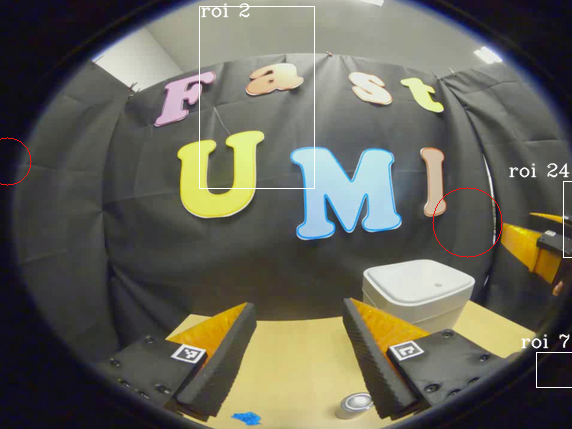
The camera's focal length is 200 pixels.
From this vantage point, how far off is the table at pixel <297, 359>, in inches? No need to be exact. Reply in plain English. Maybe 17 inches.
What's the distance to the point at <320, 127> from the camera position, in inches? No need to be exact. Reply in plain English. About 25 inches from the camera.
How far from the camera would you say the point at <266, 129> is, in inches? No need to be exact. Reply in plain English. The camera is 26 inches from the point at <266, 129>.
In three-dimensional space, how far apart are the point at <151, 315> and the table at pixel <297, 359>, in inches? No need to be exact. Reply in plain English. Just about 29 inches.
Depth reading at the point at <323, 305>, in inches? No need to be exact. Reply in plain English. Close to 25 inches.
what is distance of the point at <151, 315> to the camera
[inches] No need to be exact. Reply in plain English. Close to 25 inches.
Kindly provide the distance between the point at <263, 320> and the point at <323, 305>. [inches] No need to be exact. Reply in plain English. It comes to 10 inches.
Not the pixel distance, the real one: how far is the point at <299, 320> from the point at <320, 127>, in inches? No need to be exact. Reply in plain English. Straight line: 33 inches.
